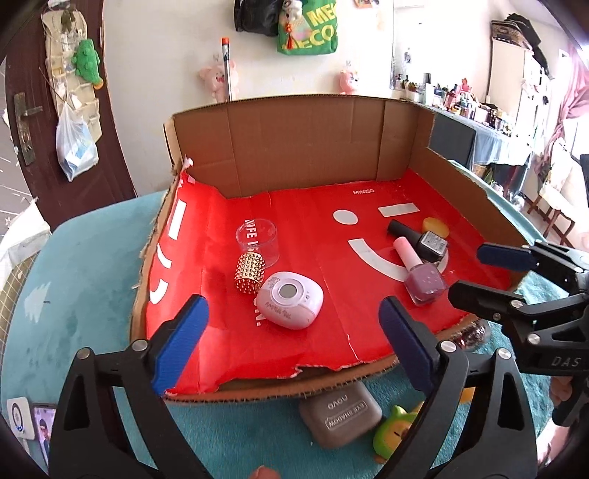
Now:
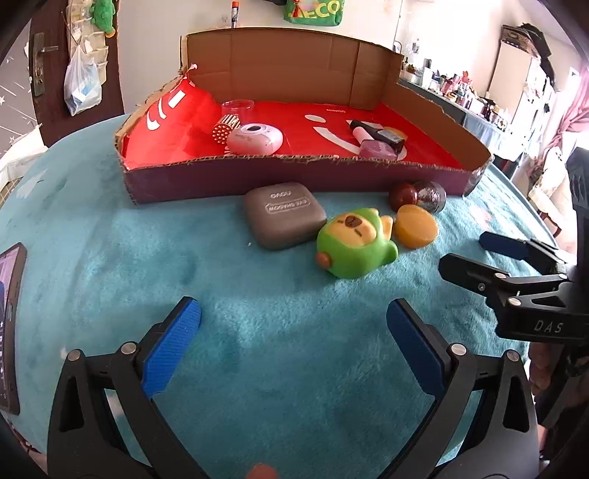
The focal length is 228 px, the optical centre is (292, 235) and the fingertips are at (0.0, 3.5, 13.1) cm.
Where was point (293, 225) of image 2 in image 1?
[353, 436]
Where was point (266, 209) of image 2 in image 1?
[326, 425]
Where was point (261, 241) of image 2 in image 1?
[324, 447]
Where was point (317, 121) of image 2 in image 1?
[348, 223]
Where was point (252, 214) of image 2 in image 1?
[311, 423]
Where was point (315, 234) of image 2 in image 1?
[371, 433]
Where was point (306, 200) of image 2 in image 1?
[363, 404]
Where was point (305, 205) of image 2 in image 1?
[363, 410]
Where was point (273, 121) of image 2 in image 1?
[300, 239]
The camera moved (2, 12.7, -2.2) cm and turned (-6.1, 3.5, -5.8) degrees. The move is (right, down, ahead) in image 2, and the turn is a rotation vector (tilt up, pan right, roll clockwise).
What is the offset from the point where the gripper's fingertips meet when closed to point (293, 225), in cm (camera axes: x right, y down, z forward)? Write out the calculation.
Same point in image 1: (353, 436)
Lens distortion: too large to triangulate
Depth by eye: about 13.8 cm
Right of the camera = (x - centre x) * depth / focal length = (293 - 292) * 13.8 / 228 = 0.1 cm
Down from the camera = (y - centre y) * depth / focal length = (225 - 235) * 13.8 / 228 = -0.6 cm
From the fingertips = (right, down, depth) - fingertips = (0.1, -0.6, 13.8) - (0.0, 3.5, 13.1) = (0.1, -4.1, 0.7) cm
If I closed now, would that point be between the fingertips? no
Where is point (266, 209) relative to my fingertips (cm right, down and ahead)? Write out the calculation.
Same point in image 1: (326, 425)
Lens distortion: too large to triangulate
Depth by eye: about 14.2 cm
Right of the camera = (x - centre x) * depth / focal length = (266 - 292) * 14.2 / 228 = -1.6 cm
Down from the camera = (y - centre y) * depth / focal length = (209 - 235) * 14.2 / 228 = -1.6 cm
From the fingertips = (right, down, depth) - fingertips = (-1.6, -1.6, 14.2) - (0.0, 3.5, 13.1) = (-1.6, -5.1, 1.1) cm
If I closed now, would that point be between the fingertips? no
